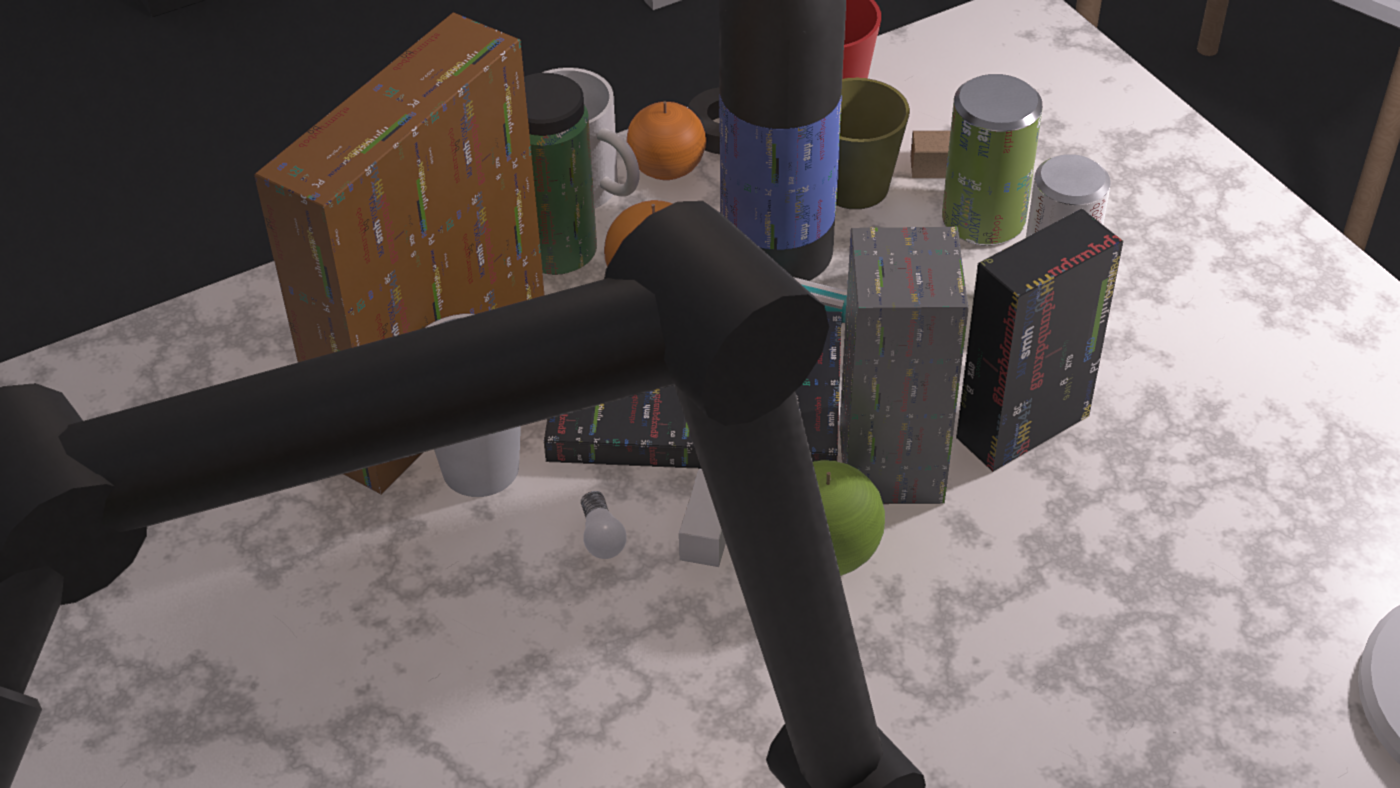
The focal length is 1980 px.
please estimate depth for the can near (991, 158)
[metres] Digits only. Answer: 1.47
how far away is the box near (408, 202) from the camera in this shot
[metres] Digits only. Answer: 1.25
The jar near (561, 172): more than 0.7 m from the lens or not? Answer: Yes.
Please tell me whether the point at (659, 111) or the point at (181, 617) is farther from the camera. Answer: point at (659, 111)
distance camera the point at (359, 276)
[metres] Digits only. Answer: 1.24
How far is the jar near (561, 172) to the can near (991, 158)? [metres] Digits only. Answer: 0.32
